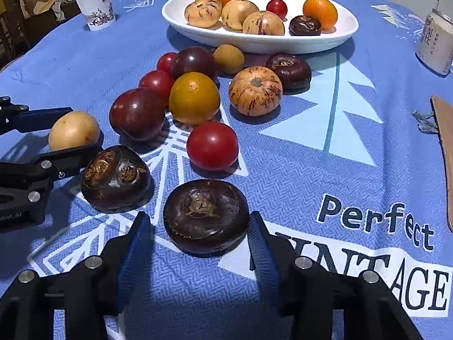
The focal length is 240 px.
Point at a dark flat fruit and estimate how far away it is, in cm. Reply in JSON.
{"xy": [206, 216], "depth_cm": 11.2}
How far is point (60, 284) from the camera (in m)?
0.065
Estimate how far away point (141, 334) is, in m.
0.091
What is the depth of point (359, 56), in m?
0.222
